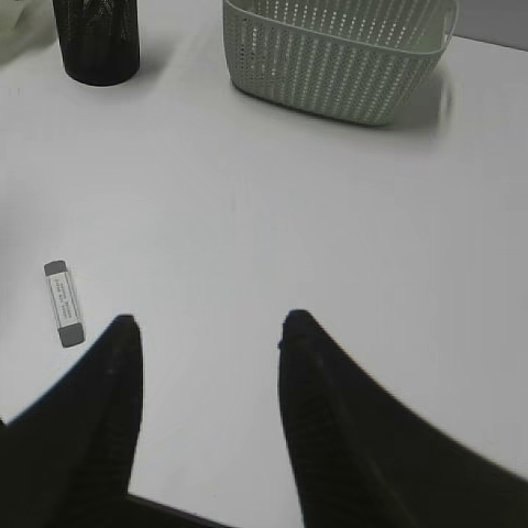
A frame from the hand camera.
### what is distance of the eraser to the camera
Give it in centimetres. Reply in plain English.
I'd say 36.6 cm.

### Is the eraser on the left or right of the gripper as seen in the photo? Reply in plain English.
Pretty sure it's left.

